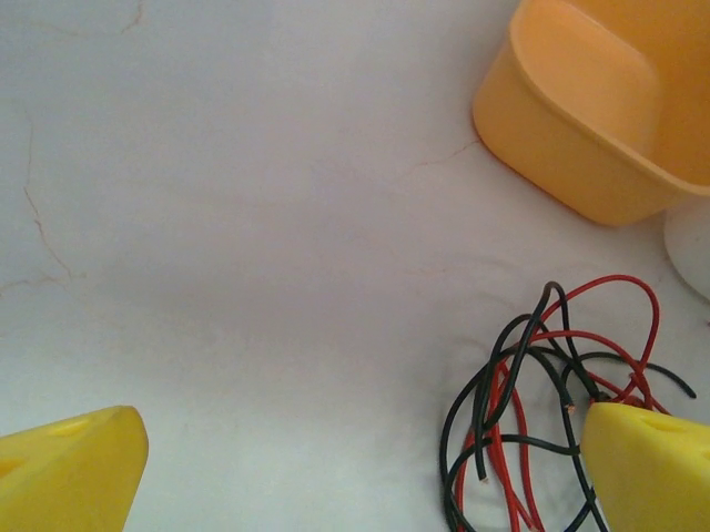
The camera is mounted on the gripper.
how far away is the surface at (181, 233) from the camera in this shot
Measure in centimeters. That's 20.7 cm.
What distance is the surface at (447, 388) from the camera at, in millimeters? 217 mm, roughly.
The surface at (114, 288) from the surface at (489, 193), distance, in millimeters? Best guess: 218 mm.
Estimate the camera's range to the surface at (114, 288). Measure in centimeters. The depth is 18.9 cm.
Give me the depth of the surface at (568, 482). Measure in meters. Looks like 0.217 m.
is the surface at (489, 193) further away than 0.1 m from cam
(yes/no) yes
